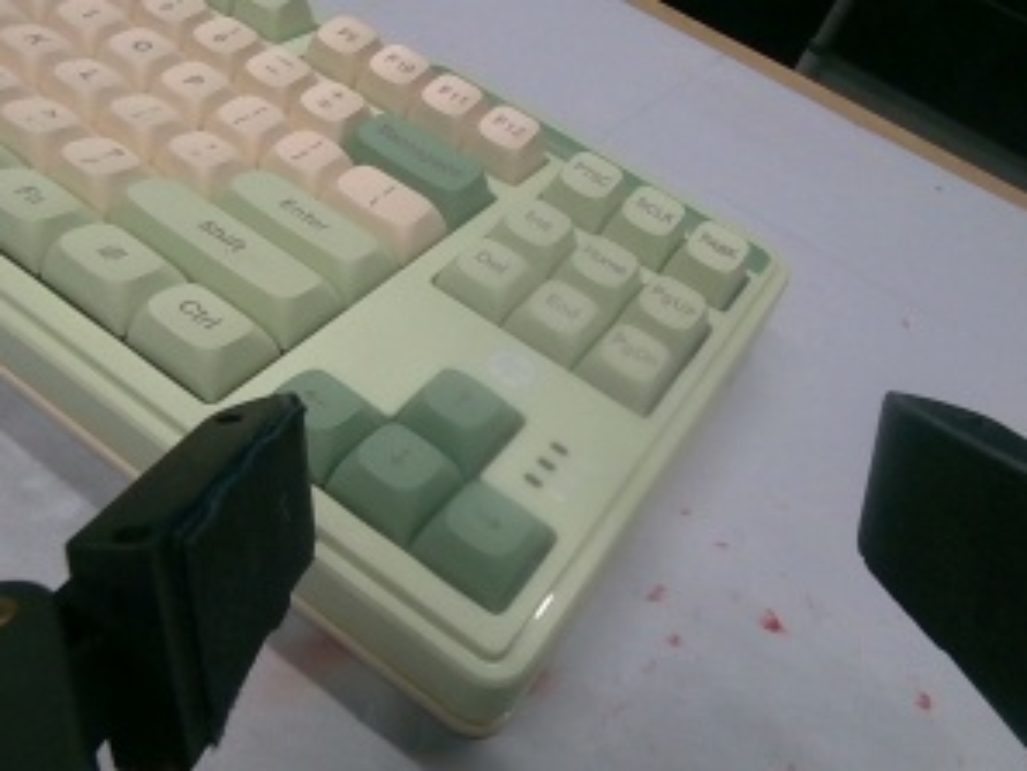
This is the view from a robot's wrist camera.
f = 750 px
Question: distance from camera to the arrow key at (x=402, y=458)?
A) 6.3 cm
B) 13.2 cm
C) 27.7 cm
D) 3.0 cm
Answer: B

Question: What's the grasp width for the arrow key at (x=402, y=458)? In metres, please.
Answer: 0.017 m

